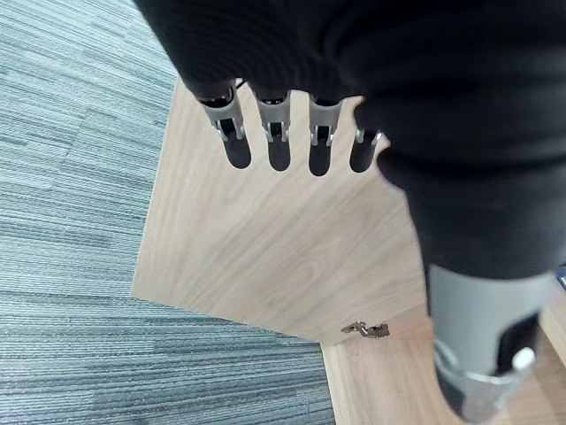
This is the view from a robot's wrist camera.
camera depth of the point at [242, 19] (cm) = 5.7
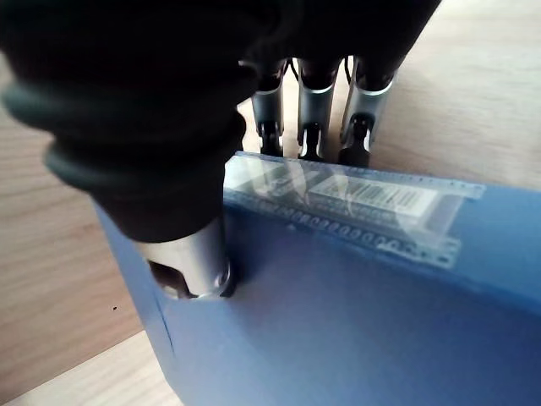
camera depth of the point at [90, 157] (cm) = 5.4
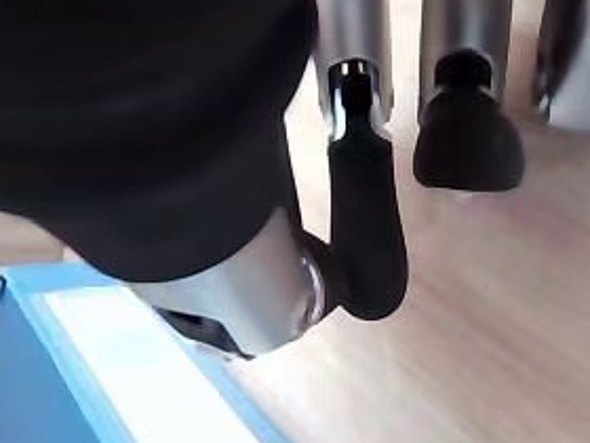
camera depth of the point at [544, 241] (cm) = 12.2
